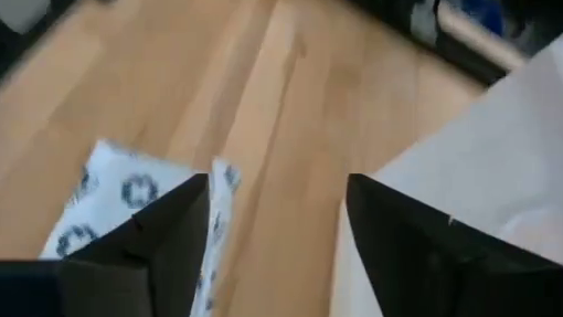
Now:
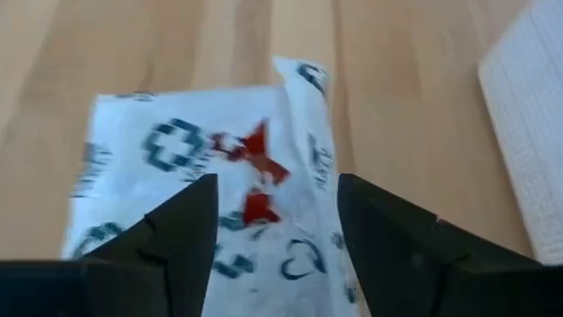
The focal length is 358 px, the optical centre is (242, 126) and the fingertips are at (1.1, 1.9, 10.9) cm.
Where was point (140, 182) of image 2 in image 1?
[111, 208]
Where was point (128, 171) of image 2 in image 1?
[106, 199]
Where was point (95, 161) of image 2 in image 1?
[85, 186]
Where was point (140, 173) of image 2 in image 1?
[113, 203]
